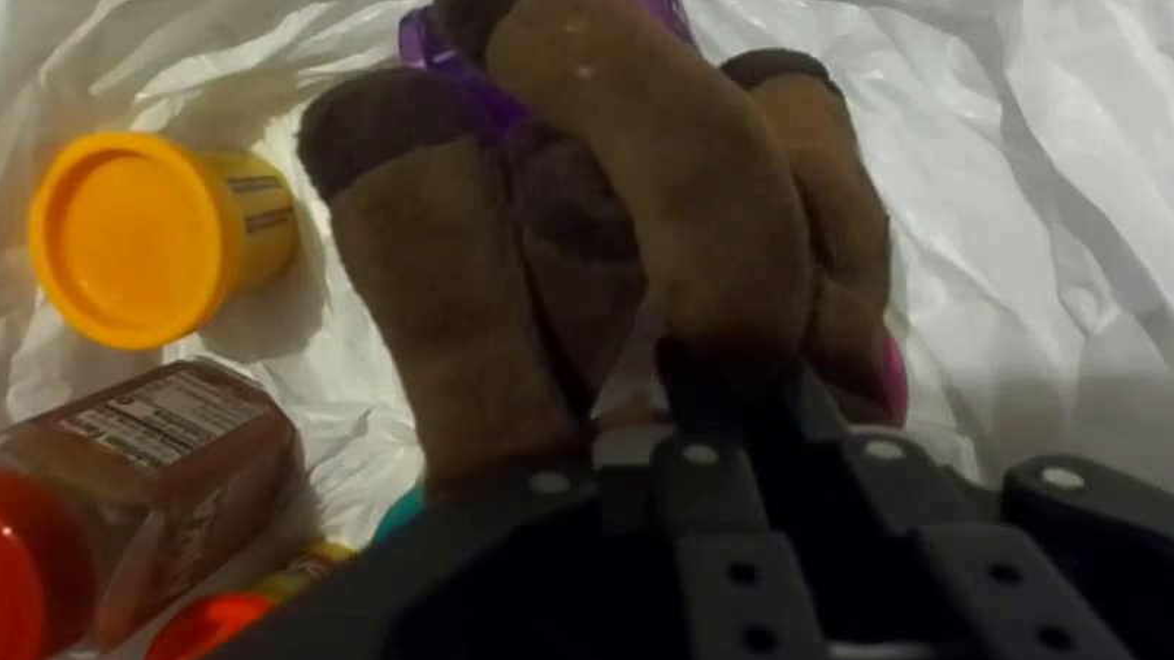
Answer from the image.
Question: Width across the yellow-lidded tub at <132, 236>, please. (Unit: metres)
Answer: About 0.064 m.

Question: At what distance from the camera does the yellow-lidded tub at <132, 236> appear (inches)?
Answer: Somewhere near 9.9 in.

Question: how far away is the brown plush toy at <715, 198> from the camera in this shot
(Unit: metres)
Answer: It's 0.138 m away.

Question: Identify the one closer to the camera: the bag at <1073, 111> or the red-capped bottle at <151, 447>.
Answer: It looks like the bag is nearer.

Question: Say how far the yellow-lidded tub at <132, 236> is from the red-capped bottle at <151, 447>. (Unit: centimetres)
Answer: Straight line: 4.9 cm.

